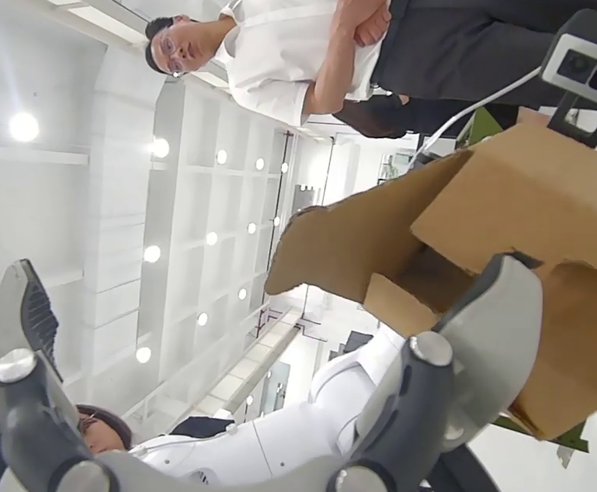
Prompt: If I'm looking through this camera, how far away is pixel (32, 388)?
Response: About 6.8 cm.

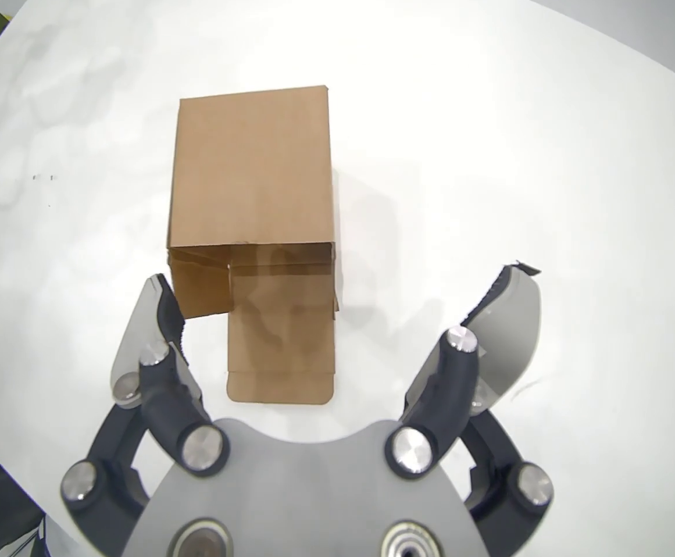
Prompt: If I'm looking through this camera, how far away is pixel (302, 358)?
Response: About 19.9 cm.

